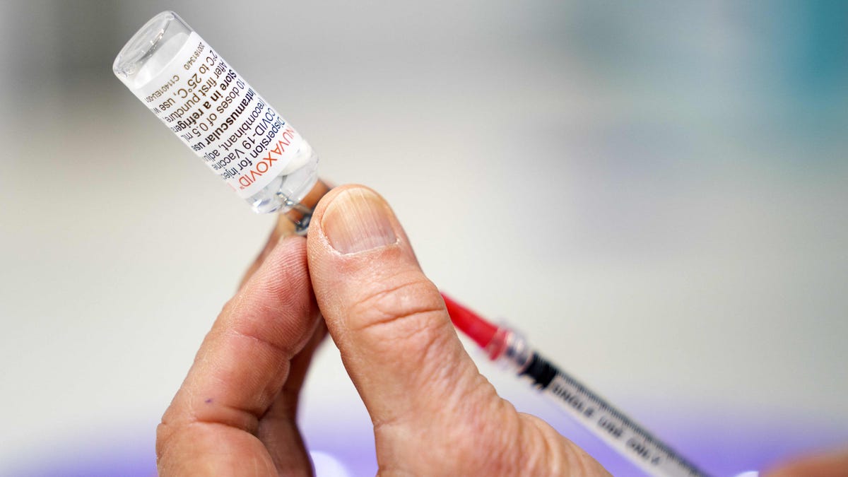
The syringe near (572,397) to the vaccine vial near (220,116), how far? Round it.
=> 10 centimeters
Point (181,61) to point (638,400), how far? Round it.
=> 17 centimeters
depth from camera for the vaccine vial near (220,116)
Round it.
=> 18 centimeters
the depth at the syringe near (572,397)? Round it.
=> 21 centimeters
Estimate the camera's range to point (418,405). Round it.
=> 17 centimeters
Camera-to-point (391,398) range? Round it.
=> 17 centimeters
How far away does point (181,61) sit from the point where this was shot? Round it.
=> 17 centimeters
does point (638,400) sit further than 59 centimeters away from the lens
=> nope
